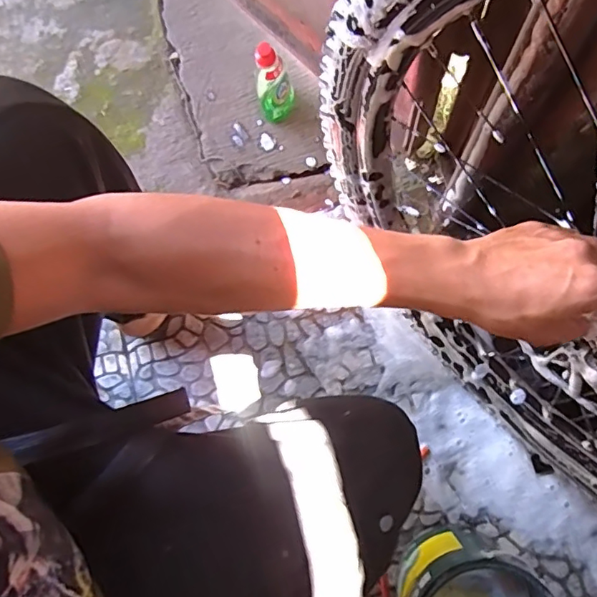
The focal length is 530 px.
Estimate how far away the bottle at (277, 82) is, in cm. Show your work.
Opposite edges: (262, 41), (283, 121)
Actual size: about 13.2 cm
Apparent size = sqrt((283 - 262)^2 + (121 - 41)^2) = 83 px
Distance = focal length * actual size / apparent size = 530 * 13.2 / 83 = 84.3 cm
